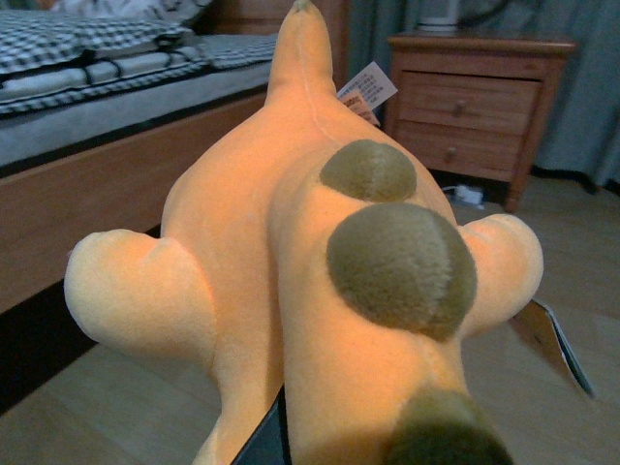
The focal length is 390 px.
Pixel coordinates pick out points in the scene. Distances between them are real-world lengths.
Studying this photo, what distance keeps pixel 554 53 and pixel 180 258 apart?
133.4 centimetres

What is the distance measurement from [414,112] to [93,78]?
1.016 metres

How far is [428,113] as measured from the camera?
131.0 cm

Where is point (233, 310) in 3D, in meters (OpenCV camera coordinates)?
(-0.023, 0.023, 0.117)

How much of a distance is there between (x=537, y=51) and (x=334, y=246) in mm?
1343

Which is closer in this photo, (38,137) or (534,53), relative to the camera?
(38,137)

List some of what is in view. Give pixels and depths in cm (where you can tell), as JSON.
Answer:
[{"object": "wooden floor", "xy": [108, 408], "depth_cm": 68.7}, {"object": "orange plush toy", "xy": [320, 243], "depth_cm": 6.9}, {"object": "paper tag", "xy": [367, 89]}]

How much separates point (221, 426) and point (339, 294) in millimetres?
78

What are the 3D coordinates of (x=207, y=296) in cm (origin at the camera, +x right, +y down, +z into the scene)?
(-3.1, 1.9, 11.9)

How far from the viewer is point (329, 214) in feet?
0.236

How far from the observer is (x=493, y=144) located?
4.169ft

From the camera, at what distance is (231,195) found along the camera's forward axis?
0.406 feet

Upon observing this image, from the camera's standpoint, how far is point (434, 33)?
49.80 inches

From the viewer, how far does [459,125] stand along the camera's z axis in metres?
1.289

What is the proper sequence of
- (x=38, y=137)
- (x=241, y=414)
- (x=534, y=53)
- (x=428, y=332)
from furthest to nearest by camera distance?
(x=534, y=53), (x=38, y=137), (x=241, y=414), (x=428, y=332)

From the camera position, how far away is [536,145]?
122.2 centimetres

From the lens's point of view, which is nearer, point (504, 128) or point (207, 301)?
point (207, 301)

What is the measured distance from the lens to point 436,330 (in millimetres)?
61
